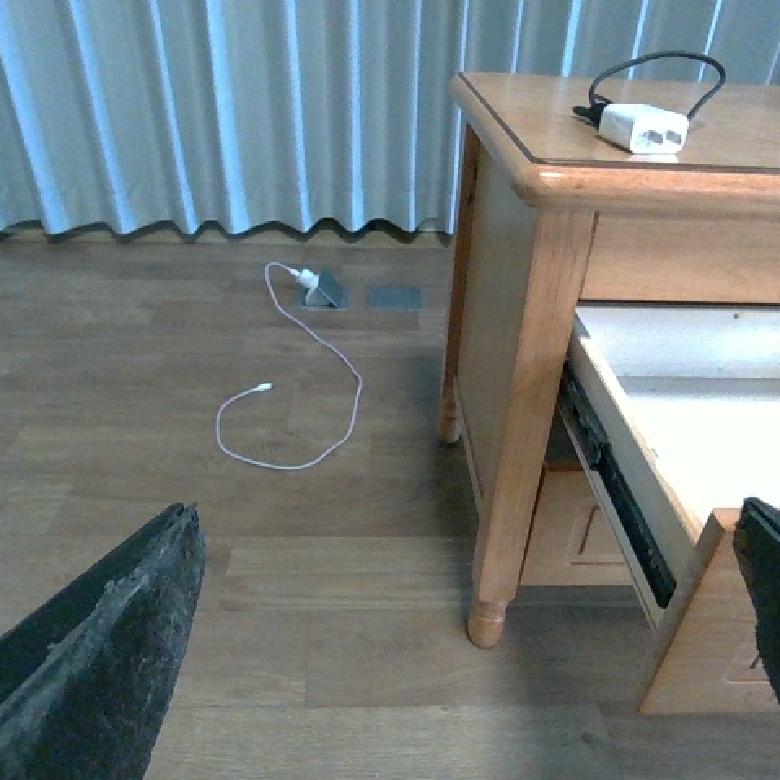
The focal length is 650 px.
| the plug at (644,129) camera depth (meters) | 0.41 |
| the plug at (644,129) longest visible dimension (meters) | 0.06 |
